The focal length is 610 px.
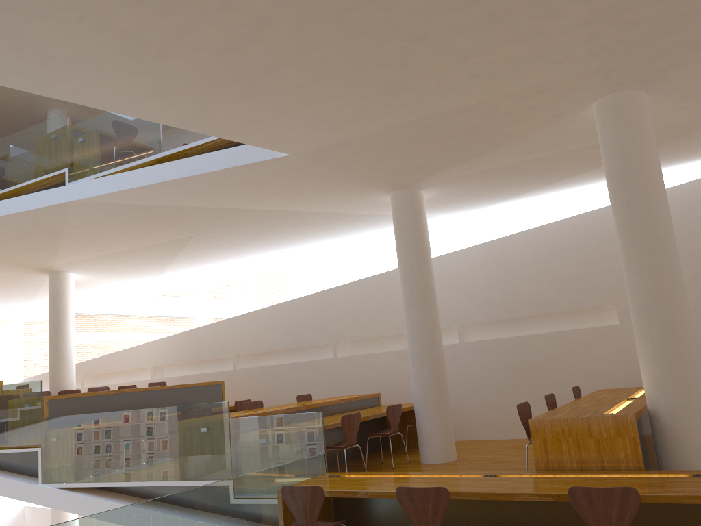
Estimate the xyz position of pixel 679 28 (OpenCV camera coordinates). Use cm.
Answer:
(220, -157, 406)

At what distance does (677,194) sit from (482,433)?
13.4 ft

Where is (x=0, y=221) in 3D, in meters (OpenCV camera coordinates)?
(-4.82, -0.57, 8.36)

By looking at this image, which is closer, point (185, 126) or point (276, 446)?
point (185, 126)

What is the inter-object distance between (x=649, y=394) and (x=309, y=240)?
6.07 meters

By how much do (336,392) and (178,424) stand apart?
151 inches

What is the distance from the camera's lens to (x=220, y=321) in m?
11.4

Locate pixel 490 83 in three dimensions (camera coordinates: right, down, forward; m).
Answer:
(1.09, -1.40, 4.73)

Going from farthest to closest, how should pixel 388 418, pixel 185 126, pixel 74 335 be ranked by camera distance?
pixel 74 335, pixel 388 418, pixel 185 126

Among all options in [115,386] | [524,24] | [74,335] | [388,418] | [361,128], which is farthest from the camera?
[115,386]

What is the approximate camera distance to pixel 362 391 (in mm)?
9644

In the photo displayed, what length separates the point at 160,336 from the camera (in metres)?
12.3

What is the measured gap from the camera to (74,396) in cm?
782

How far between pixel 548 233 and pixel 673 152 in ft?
6.35

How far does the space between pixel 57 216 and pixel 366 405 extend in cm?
491

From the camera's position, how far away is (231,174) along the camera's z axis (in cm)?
668

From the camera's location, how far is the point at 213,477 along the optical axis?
6.15 meters

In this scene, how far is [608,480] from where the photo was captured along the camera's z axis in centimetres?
403

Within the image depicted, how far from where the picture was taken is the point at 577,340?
8044mm

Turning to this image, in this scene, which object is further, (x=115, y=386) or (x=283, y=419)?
(x=115, y=386)

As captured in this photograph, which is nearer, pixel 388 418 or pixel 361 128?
pixel 361 128

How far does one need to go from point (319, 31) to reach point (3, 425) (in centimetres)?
675

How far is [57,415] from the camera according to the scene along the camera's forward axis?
7.59 metres
